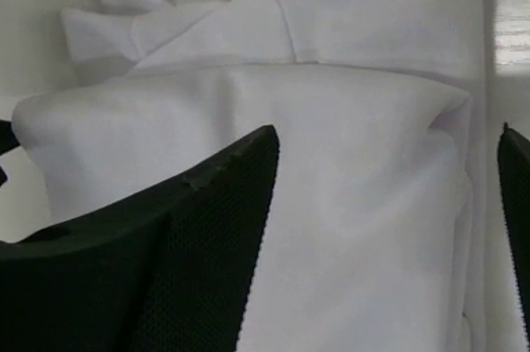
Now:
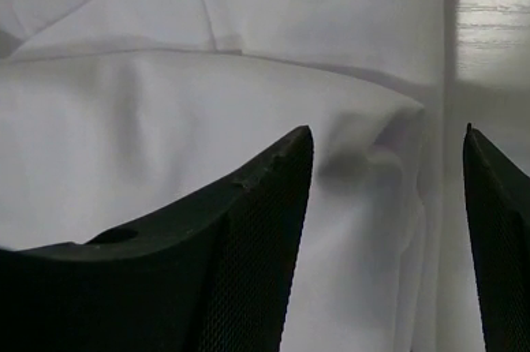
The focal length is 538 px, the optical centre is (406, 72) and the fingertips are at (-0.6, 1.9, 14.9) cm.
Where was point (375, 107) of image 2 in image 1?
[429, 99]
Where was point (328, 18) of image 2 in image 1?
[391, 30]
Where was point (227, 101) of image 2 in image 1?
[309, 101]
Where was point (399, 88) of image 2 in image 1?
[450, 82]
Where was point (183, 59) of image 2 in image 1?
[268, 70]
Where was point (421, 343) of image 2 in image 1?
[472, 303]
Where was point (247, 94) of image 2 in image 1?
[327, 95]
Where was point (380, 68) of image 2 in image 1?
[434, 68]
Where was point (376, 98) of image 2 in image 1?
[430, 92]
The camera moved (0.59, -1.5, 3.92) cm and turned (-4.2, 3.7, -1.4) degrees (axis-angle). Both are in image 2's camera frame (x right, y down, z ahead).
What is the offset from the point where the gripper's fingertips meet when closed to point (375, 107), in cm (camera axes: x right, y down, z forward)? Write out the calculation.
Same point in image 1: (429, 99)
Lens distortion: small
Corrected for the turn = (429, 99) rotated by (4.2, -3.7, 1.4) degrees = (394, 60)
Shift in y = 60 - 107 = -47 px
Pixels from centre = 60 - 72 = -12 px
Depth = (focal length * move down - pixels from centre * move ahead) / shift = (538 * (-1.5) - (-12) * 3.92) / (-47) = (-807 - (-47.04)) / (-47) = -759.96 / (-47) = 16.2 cm
Right of the camera = (x - centre x) * depth / focal length = (375 - 406) * 16.2 / 538 = -0.9 cm
Down from the camera = (y - centre y) * depth / focal length = (107 - 72) * 16.2 / 538 = 1.1 cm
Offset = (right, down, depth) - fingertips = (-0.9, 1.1, 16.2) - (-0.6, 1.9, 14.9) = (-0.3, -0.8, 1.3) cm
Between the fingers? maybe
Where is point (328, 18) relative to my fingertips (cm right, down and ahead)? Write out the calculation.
Same point in image 1: (391, 30)
Lens distortion: small
Corrected for the turn = (391, 30) rotated by (4.2, -3.7, 1.4) degrees = (357, -11)
Shift in x = 357 - 328 = 29 px
Pixels from centre = 357 - 406 = -49 px
Depth = (focal length * move right - pixels from centre * move ahead) / shift = (538 * 0.59 - (-49) * 3.92) / 29 = (317.42 - (-192.08)) / 29 = 509.5 / 29 = 17.6 cm
Right of the camera = (x - centre x) * depth / focal length = (328 - 406) * 17.6 / 538 = -2.6 cm
Down from the camera = (y - centre y) * depth / focal length = (18 - 72) * 17.6 / 538 = -1.8 cm
Offset = (right, down, depth) - fingertips = (-2.6, -1.8, 17.6) - (-0.6, 1.9, 14.9) = (-2.0, -3.7, 2.7) cm
Between the fingers? no
